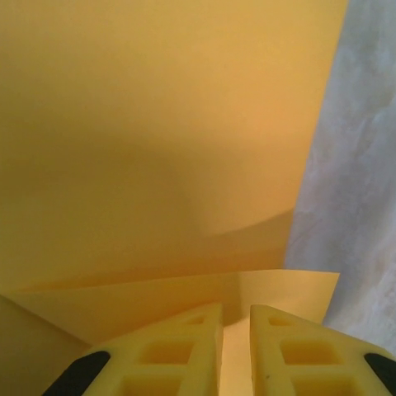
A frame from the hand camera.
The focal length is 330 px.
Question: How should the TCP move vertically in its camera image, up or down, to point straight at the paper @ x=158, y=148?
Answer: up

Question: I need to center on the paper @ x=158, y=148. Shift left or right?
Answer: left

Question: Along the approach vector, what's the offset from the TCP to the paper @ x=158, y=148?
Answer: approx. 0.4 inches

